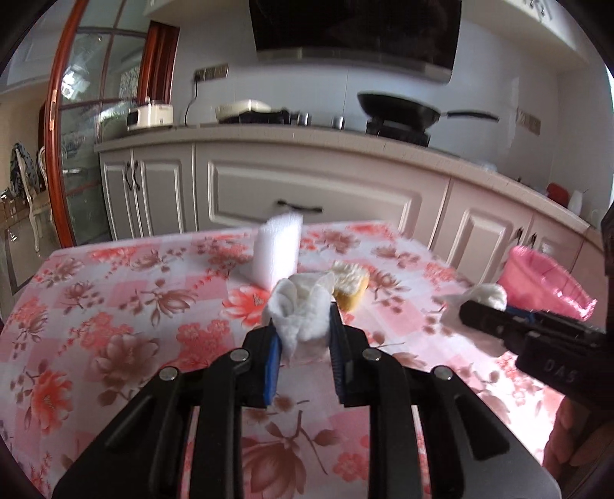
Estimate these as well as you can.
> is the spot at pixel (269, 422) nearer to camera compared to the spot at pixel (205, 285)
Yes or no?
Yes.
> is the spot at pixel (219, 232) nearer to camera compared to the spot at pixel (157, 245)
Yes or no?
No.
> is the spot at pixel (245, 131) nearer to camera compared to the spot at pixel (169, 200)
Yes or no?
Yes.
> Let me know the depth of the spot at pixel (382, 369). Use cm. A rough figure will do. Number only.
7
> What's the straight distance from the spot at pixel (205, 285) over to the spot at pixel (219, 232) (cm)? A rough figure will do. Number only.
16
> Distance, the spot at pixel (169, 200) to the spot at pixel (382, 369) (cm)? A rough figure will do. Number only.
92
